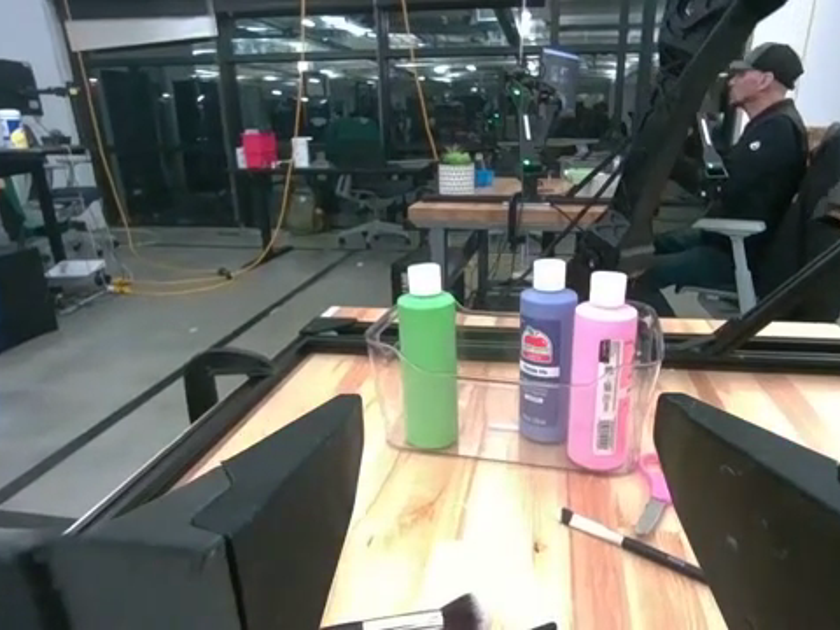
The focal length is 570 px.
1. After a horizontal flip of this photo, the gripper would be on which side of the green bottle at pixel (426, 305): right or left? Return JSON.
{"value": "left"}
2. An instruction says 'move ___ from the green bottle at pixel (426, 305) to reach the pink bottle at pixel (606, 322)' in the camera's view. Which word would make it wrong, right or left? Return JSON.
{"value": "left"}
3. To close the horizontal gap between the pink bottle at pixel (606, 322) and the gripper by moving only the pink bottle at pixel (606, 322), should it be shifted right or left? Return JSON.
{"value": "left"}
